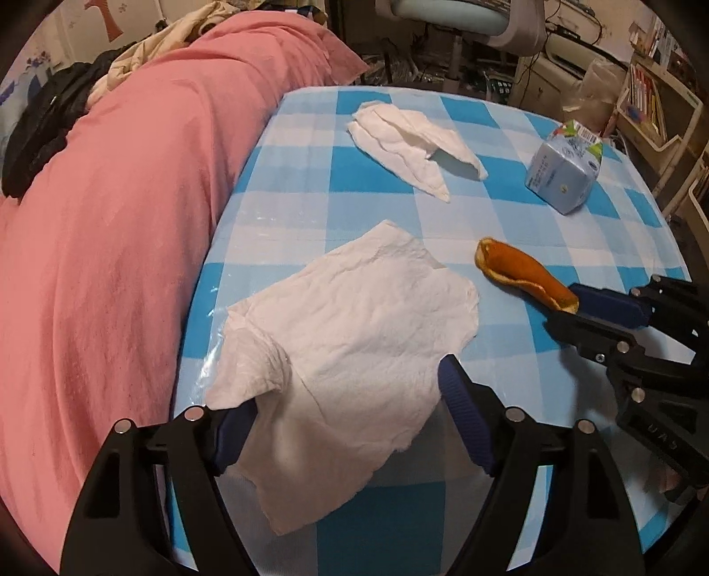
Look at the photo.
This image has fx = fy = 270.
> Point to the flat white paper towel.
<354, 346>
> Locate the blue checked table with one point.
<337, 177>
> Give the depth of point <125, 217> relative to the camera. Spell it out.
eleven centimetres
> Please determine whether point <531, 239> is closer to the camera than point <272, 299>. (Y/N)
N
